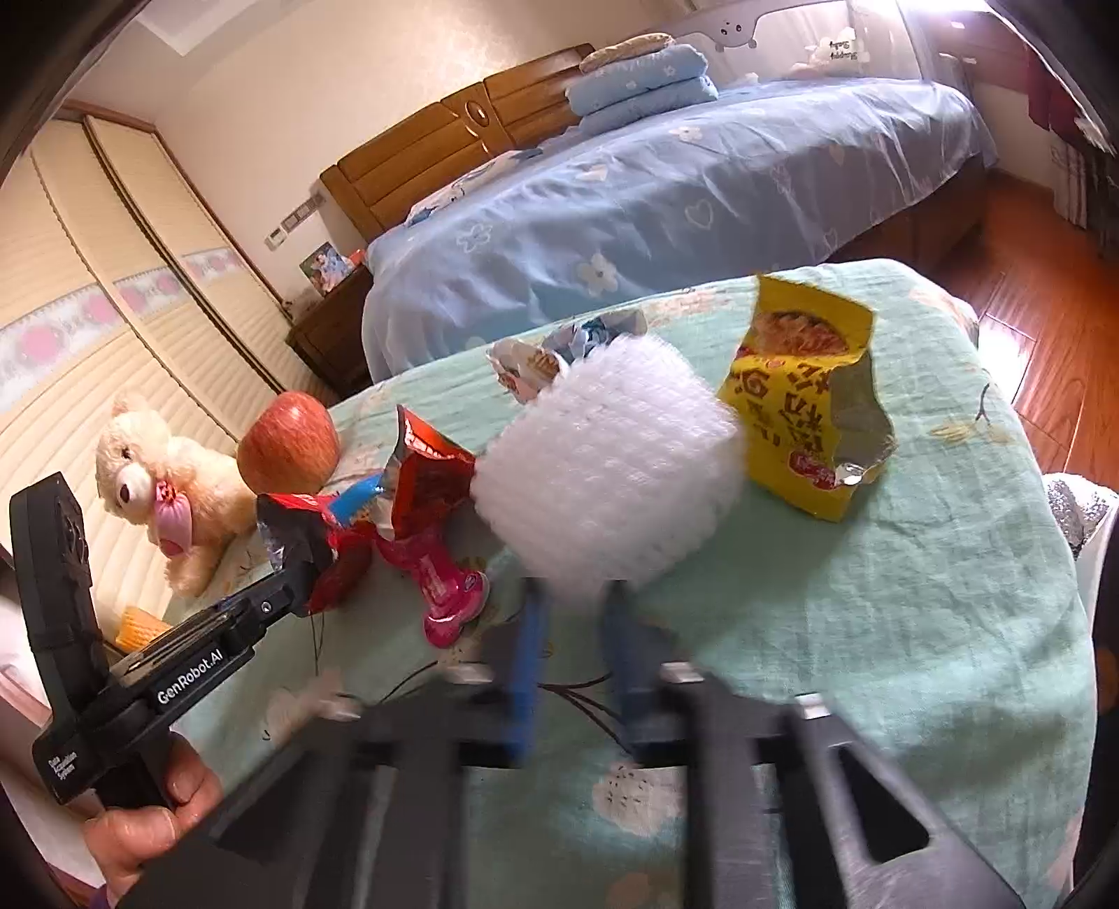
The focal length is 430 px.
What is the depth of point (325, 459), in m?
0.299
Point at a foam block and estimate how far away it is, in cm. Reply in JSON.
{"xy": [615, 475], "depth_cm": 10.5}
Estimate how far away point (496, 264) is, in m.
0.381
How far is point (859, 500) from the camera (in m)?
0.114
